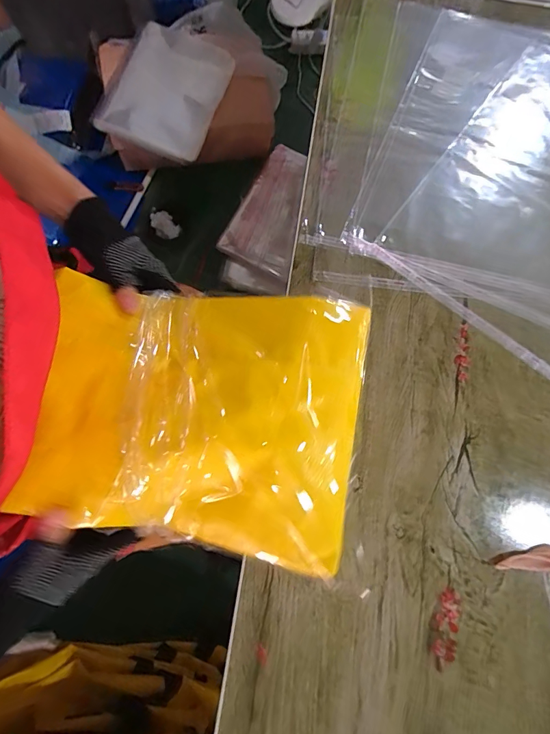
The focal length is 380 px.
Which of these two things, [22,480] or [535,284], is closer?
[22,480]

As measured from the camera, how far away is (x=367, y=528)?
413 millimetres

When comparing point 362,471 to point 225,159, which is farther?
point 225,159

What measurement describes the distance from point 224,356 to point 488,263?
14.52 inches

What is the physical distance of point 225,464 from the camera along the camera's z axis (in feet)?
1.020

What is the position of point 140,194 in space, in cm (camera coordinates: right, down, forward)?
(-35.8, -46.0, 102.5)

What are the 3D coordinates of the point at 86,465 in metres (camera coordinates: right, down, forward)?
(-0.154, 0.080, 0.313)

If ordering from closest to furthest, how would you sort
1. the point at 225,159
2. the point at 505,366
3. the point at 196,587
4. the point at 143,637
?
the point at 505,366, the point at 143,637, the point at 196,587, the point at 225,159

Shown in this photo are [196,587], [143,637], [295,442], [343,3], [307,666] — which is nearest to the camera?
[295,442]

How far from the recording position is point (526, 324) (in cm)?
47.1

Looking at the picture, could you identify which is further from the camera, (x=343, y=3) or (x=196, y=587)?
(x=196, y=587)

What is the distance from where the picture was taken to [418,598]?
40.3 cm

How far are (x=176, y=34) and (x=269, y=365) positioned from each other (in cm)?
102.7

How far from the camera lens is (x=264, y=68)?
949 mm

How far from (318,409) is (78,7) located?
121.4 centimetres

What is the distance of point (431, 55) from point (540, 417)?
0.543 metres

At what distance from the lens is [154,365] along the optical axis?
34.5cm

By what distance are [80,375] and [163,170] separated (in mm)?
883

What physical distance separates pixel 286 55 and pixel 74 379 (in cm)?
125.7

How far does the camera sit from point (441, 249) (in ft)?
1.616

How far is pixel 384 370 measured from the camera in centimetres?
45.4

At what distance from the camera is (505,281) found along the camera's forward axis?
0.482m

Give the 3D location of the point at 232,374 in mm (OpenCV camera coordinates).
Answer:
(-37, 6, 331)
